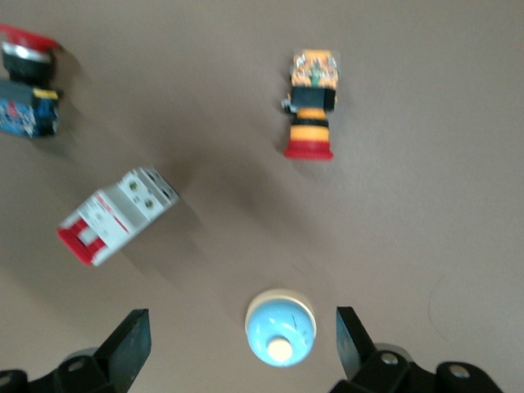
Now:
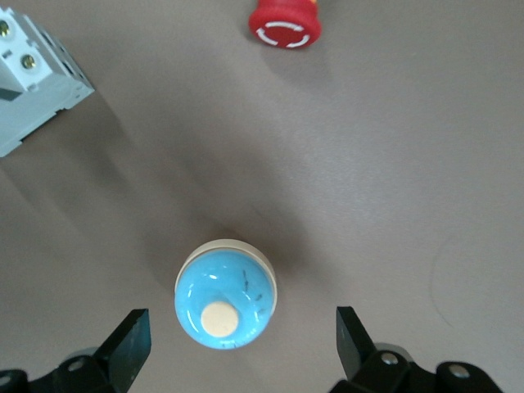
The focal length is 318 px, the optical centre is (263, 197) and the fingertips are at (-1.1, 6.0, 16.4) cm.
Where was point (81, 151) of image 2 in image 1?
[173, 237]
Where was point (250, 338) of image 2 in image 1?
[300, 359]
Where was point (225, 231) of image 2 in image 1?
[276, 283]
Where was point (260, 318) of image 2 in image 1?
[306, 345]
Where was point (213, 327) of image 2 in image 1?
[276, 355]
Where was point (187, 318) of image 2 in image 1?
[258, 349]
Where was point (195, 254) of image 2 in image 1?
[257, 301]
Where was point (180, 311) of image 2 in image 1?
[252, 344]
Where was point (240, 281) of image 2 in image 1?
[291, 323]
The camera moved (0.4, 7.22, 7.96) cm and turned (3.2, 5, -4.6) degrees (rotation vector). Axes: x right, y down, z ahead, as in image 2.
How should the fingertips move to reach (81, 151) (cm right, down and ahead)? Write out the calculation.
Match in image 1: (173, 237)
Lens distortion: small
Without the rotation = (173, 237) rotated by (-3.2, -5, 4.6) degrees = (138, 248)
Parallax in y = 248 - 151 = 97 px
Pixels from centre = 248 - 197 = 51 px
Depth = (focal length · move down - pixels from centre · move ahead) / parallax = (318 · 7.22 - 51 · 7.96) / 97 = (2295.96 - 405.96) / 97 = 1890 / 97 = 19.5 cm
Right of the camera ≈ -11.3 cm
Down from the camera ≈ -2.9 cm
Offset = (right, down, depth) - fingertips = (-11.3, -2.9, 19.5) - (-1.1, 6.0, 16.4) = (-10.2, -8.9, 3.1) cm
If I closed now, would that point be between the fingertips? no
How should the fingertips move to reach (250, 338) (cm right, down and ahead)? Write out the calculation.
Match in image 1: (300, 359)
Lens distortion: small
Without the rotation = (300, 359) rotated by (-3.2, -5, 4.6) degrees = (259, 383)
Parallax in y = 383 - 338 = 45 px
Pixels from centre = 383 - 197 = 186 px
Depth = (focal length · move down - pixels from centre · move ahead) / parallax = (318 · 7.22 - 186 · 7.96) / 45 = (2295.96 - 1480.56) / 45 = 815.4 / 45 = 18.1 cm
Right of the camera = (x - centre x) · depth / focal length = (250 - 263) · 18.1 / 318 = -0.7 cm
Down from the camera = (y - centre y) · depth / focal length = (338 - 197) · 18.1 / 318 = 8.0 cm
Offset = (right, down, depth) - fingertips = (-0.7, 8.0, 18.1) - (-1.1, 6.0, 16.4) = (0.4, 2.0, 1.7) cm
If I closed now, would that point be between the fingertips? no
